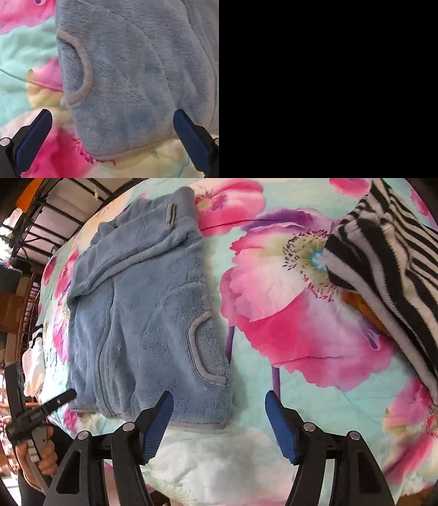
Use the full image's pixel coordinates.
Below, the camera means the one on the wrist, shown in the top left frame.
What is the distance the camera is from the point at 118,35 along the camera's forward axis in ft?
0.450

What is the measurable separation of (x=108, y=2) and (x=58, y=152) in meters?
0.158

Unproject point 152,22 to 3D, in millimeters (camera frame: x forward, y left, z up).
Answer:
(145, -47, 71)

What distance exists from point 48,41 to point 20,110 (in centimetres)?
7.5

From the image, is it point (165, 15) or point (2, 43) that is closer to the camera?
point (2, 43)

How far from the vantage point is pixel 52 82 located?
0.450 feet

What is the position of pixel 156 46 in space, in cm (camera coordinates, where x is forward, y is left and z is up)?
(14.2, -4.8, 4.3)

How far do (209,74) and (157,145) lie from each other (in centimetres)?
10.2

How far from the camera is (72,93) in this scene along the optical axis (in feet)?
0.401

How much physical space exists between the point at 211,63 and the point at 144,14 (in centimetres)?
10.6

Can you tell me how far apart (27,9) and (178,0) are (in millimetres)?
194

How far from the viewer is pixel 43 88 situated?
135mm

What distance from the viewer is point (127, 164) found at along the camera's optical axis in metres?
0.137

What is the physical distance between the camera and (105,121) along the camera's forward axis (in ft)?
0.417

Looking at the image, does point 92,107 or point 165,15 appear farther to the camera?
point 165,15

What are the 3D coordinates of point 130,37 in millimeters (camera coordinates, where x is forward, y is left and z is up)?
(139, -21, 50)

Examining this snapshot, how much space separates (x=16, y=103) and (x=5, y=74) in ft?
0.105

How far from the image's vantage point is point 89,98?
126 millimetres

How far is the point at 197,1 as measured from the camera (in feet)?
0.560

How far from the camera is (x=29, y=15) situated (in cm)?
13.0

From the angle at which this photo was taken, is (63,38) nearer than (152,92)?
Yes
